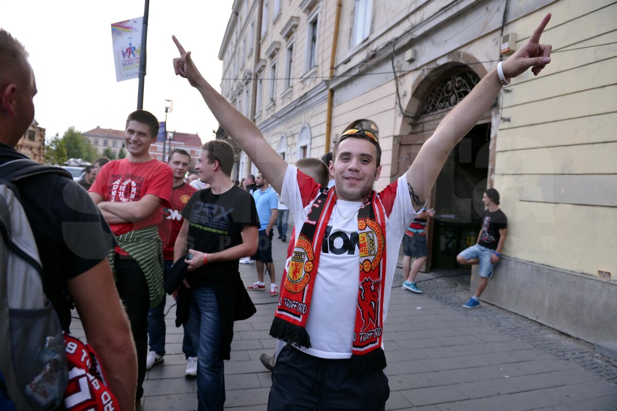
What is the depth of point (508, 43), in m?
5.770
